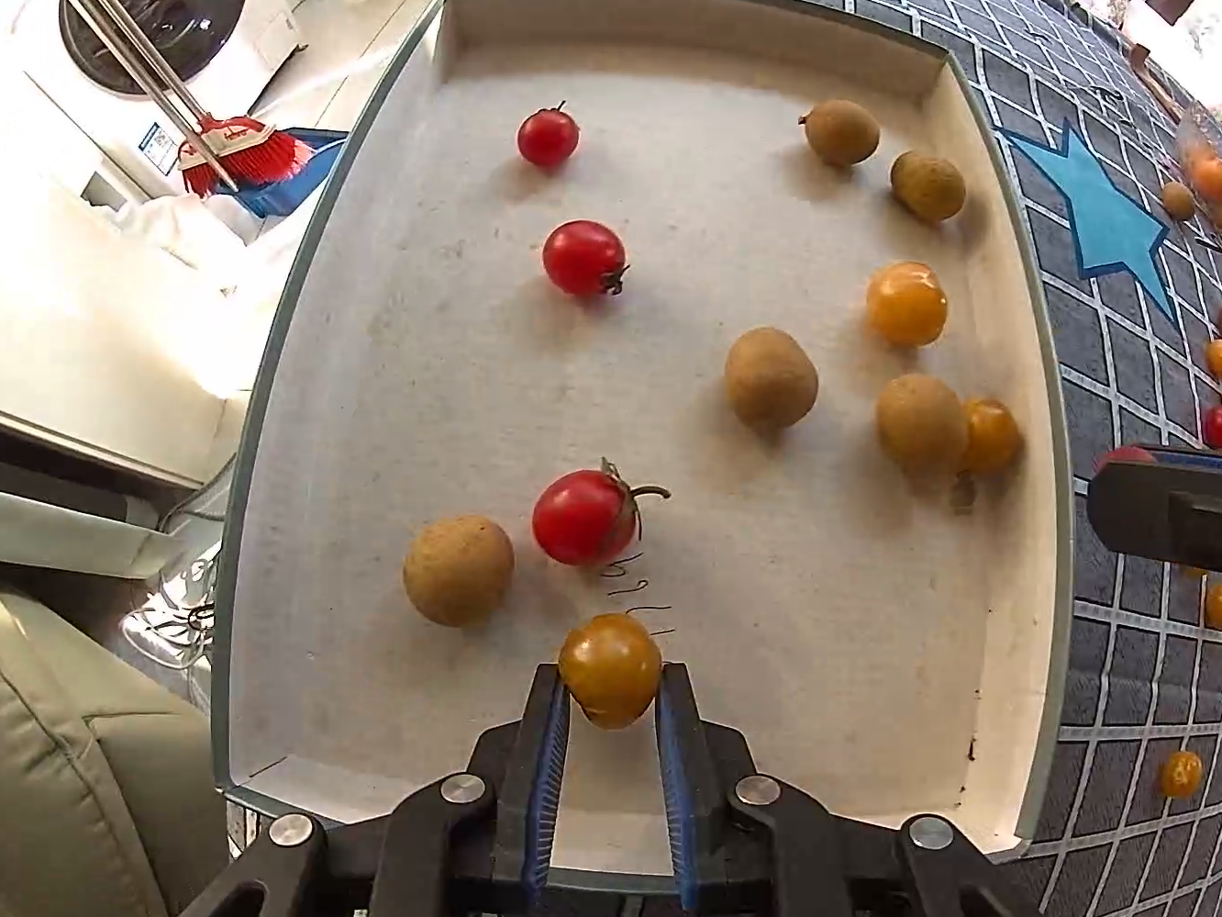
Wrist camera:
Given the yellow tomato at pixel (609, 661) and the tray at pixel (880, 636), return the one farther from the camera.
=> tray
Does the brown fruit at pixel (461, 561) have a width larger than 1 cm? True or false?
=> true
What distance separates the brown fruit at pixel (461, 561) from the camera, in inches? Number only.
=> 4.8
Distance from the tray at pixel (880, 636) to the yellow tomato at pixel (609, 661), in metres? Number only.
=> 0.082
